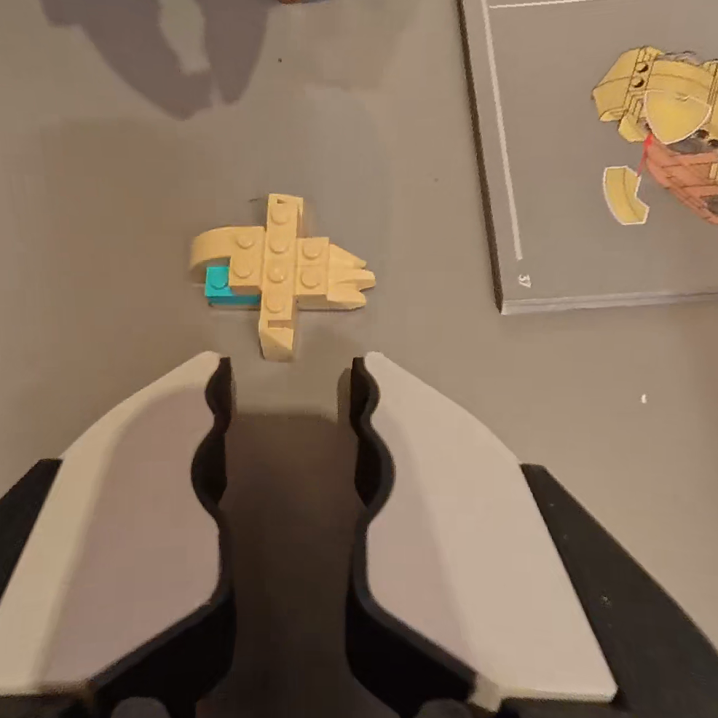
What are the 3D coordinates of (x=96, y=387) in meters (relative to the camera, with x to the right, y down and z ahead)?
(-0.073, 0.008, 0.153)

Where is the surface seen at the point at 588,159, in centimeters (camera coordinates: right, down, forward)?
(6.1, -5.4, 17.5)

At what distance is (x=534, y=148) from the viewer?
175 mm

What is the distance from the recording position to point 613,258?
0.166 meters

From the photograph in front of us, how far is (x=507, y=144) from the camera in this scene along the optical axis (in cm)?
17.5

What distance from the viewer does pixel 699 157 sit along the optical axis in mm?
176

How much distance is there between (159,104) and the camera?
18.1 cm

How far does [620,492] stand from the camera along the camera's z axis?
150 millimetres

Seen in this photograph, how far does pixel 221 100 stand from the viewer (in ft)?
0.595

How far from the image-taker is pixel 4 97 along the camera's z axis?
0.180 metres

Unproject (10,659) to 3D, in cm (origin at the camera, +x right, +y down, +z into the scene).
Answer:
(-3.9, 3.3, 5.8)

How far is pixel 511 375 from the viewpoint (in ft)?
0.519
